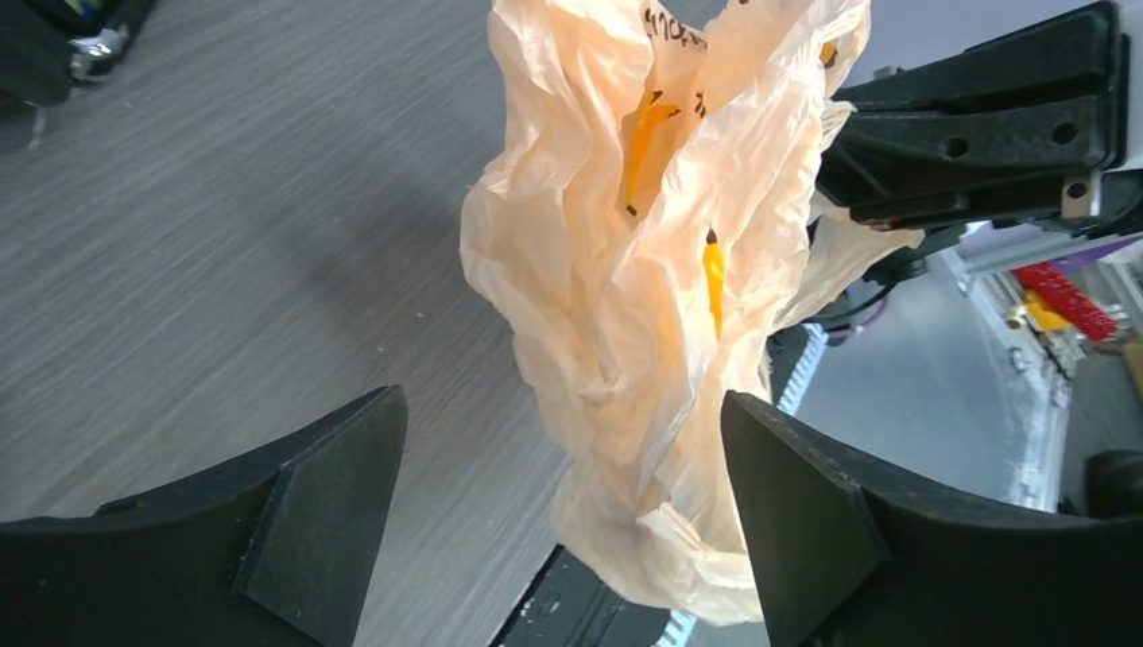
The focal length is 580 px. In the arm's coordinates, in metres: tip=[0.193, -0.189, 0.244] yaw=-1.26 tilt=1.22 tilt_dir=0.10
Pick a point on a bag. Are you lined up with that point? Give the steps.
Bag: at (634, 310)
Spot straight below the gripper: (367, 456)
Error right in the image ≈ 0.014 m
Error up in the image ≈ 0.022 m
Image right, in the arm's axes = (cos(yaw), sin(yaw)) = (cos(-1.26), sin(-1.26)) = (0.306, -0.952)
Image up, in the arm's axes = (-sin(yaw), cos(yaw)) = (0.952, 0.306)
Move = error right × image right + error up × image up = 0.014 × (0.306, -0.952) + 0.022 × (0.952, 0.306) = (0.025, -0.007) m
Goal = tip + move = (0.193, -0.189) + (0.025, -0.007) = (0.218, -0.196) m
Distance to move = √(0.025² + (-0.007)²) = 0.026 m
Lined up (within 0.02 m)? 0.026 ≥ 0.02, so no
